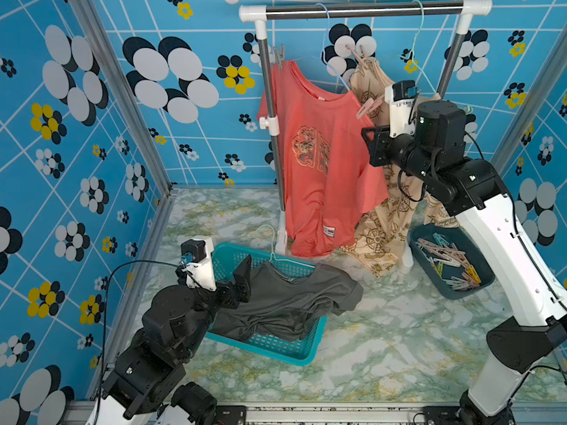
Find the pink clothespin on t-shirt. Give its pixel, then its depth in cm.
(364, 59), 82.1 cm
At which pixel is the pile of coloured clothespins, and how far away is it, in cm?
(447, 261), 101.5 cm
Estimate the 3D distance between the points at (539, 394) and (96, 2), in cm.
141.8
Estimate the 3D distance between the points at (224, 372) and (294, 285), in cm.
27.7
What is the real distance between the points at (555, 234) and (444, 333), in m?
0.419
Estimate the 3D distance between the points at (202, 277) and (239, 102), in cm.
63.7
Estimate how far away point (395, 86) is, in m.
0.574
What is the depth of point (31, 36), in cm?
68.1
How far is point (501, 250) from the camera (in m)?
0.458
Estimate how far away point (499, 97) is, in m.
0.994
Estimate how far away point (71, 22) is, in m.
0.772
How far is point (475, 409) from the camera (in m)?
0.654
